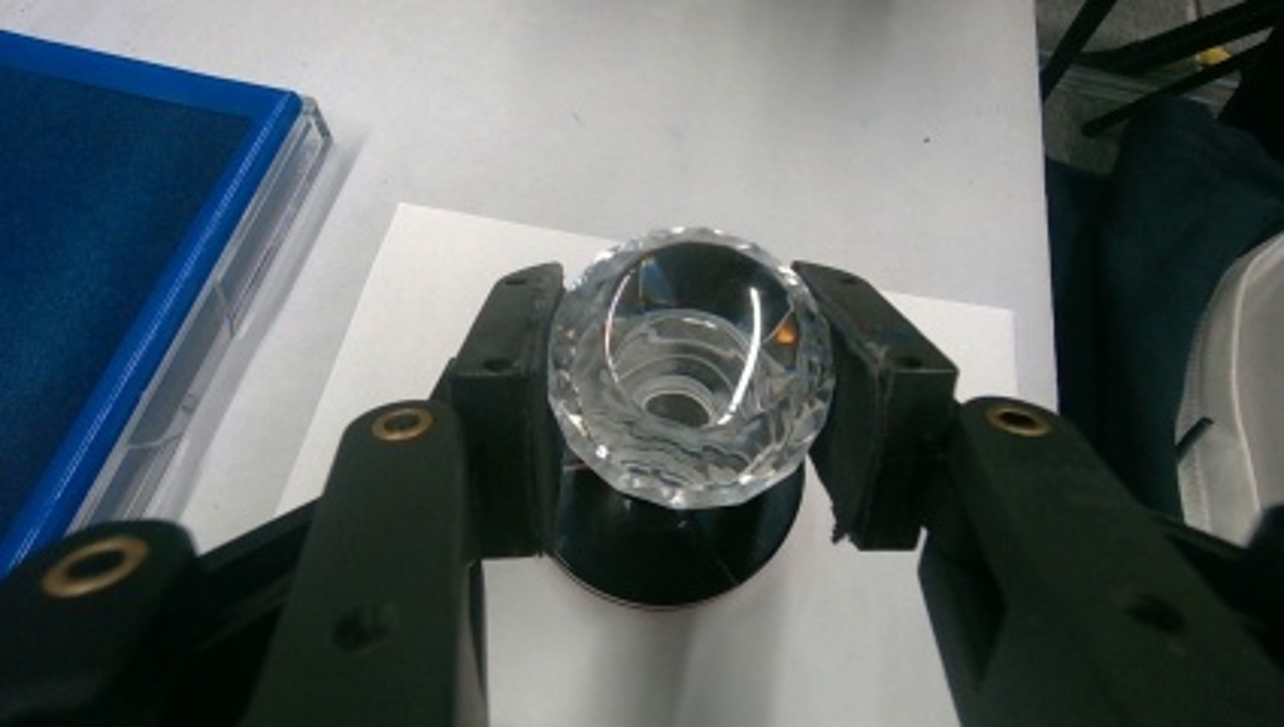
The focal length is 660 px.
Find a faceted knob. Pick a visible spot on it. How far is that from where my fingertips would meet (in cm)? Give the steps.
Where the fingertips would meet: pixel (671, 335), depth: about 10.8 cm
Faceted knob: pixel (688, 340), depth: about 10.3 cm
Forward = object depth - fingertip depth = 10.3 - 10.8 = -0.5 cm
Right of the fingertips: about 0.3 cm
Down from the fingertips: about 0.1 cm
Distance = sqrt(forward^2 + right^2 + down^2) = sqrt((-0.5)^2 + 0.3^2 + 0.1^2) = 0.6 cm
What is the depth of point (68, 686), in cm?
4.5
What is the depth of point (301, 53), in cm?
17.5
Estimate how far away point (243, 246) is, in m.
0.139
